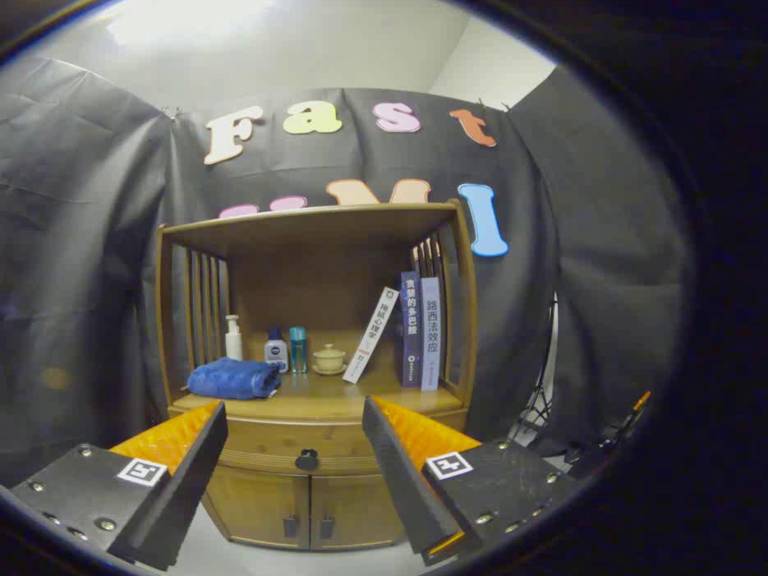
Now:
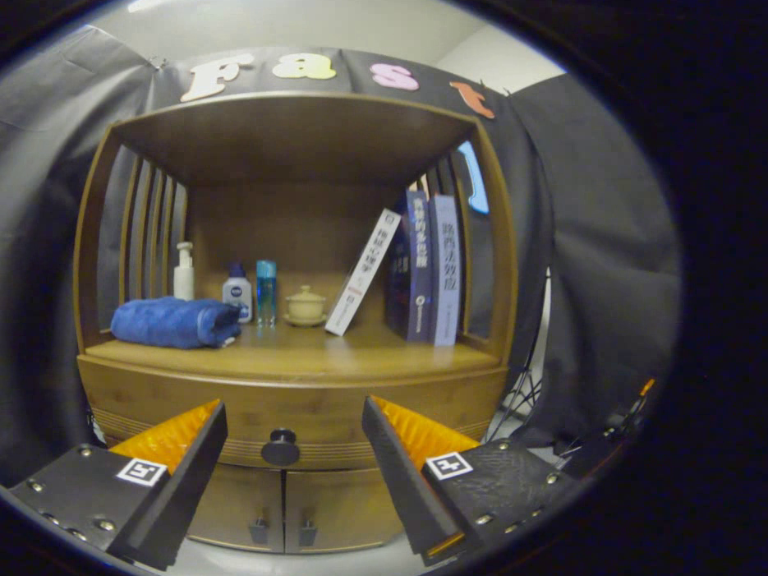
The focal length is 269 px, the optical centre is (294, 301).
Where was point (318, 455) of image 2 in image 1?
[333, 465]
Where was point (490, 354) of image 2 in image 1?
[458, 398]
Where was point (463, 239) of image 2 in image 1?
[445, 309]
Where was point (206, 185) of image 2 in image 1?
[242, 259]
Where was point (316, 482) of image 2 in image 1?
[335, 484]
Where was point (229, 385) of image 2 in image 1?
[273, 424]
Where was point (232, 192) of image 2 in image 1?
[265, 264]
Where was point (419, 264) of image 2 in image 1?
[410, 332]
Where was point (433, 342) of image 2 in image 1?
[420, 388]
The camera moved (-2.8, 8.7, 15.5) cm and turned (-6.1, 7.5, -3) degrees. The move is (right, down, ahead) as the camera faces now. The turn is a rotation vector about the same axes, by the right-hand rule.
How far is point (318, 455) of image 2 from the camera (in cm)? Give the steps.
Same point in image 1: (333, 465)
Lens distortion: too large to triangulate
Depth ≈ 25.0 cm
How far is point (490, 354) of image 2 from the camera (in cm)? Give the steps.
Same point in image 1: (458, 398)
Lens distortion: too large to triangulate
Depth ≈ 26.9 cm
